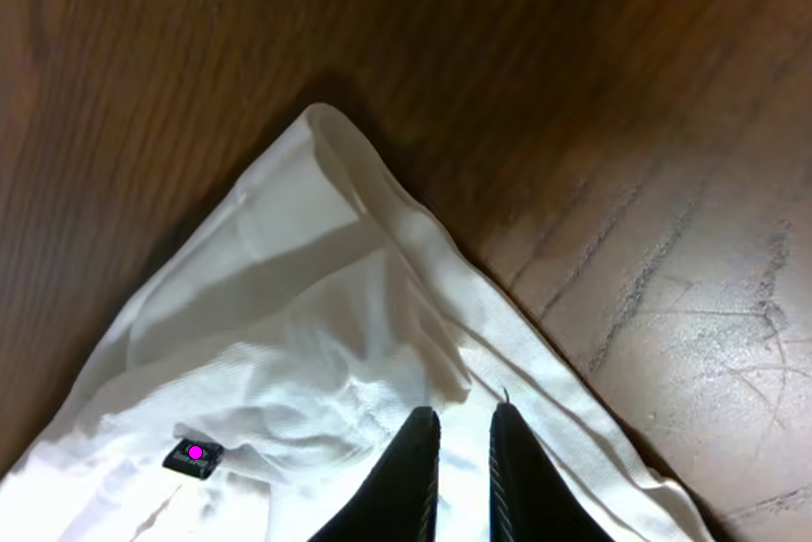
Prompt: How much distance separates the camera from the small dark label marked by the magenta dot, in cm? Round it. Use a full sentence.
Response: The small dark label marked by the magenta dot has a depth from the camera of 16 cm.

